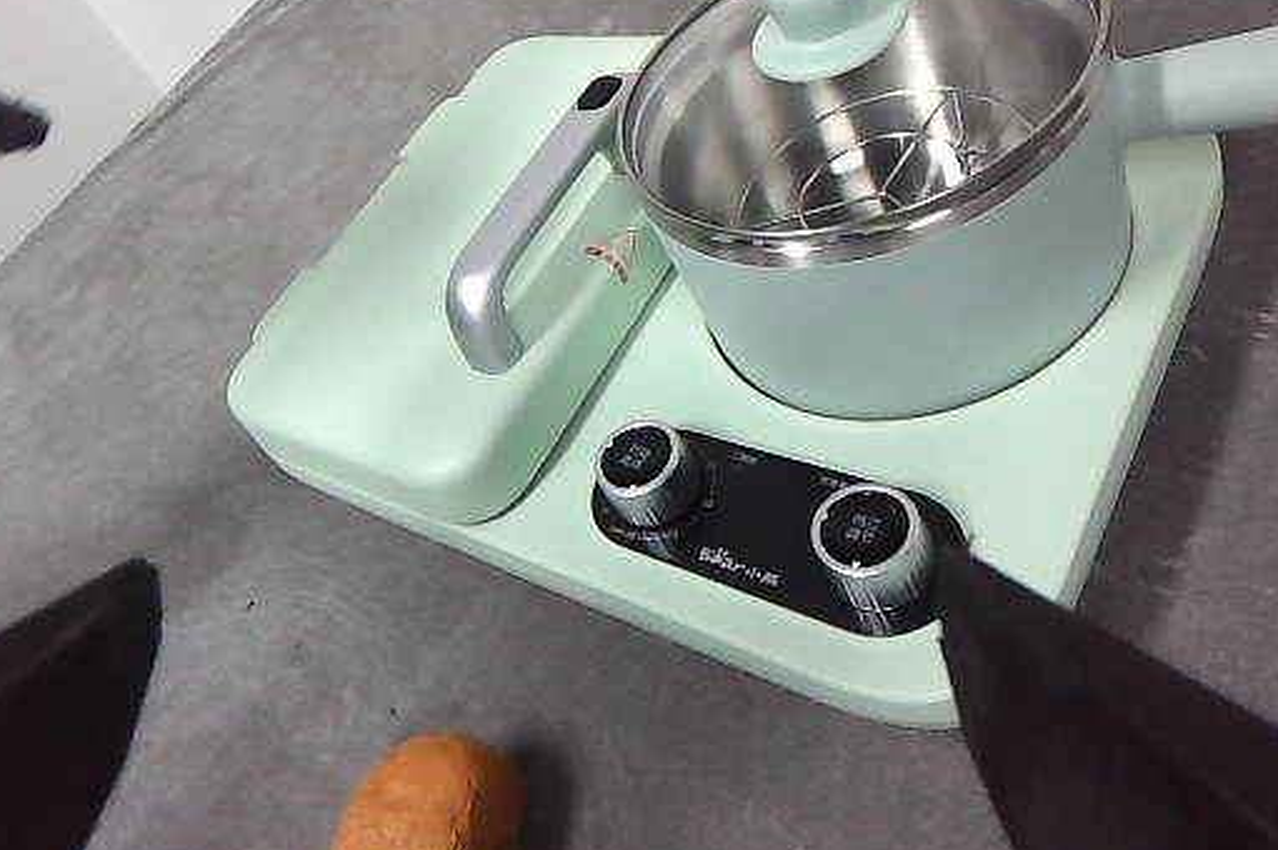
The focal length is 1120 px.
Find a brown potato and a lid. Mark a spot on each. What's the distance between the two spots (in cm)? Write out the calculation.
Brown potato: at (423, 848), depth ≈ 36.6 cm
Lid: at (874, 86), depth ≈ 36.5 cm
Gap across the image ≈ 28.6 cm
Depth gap = 36.6 − 36.5 = 0.1 cm
Straight-line distance = √(gap across the image² + depth gap²) = √(28.6² + 0.1²) = 28.6 cm
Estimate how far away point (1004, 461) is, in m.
0.355
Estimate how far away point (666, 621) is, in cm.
37.7
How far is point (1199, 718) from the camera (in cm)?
8.5
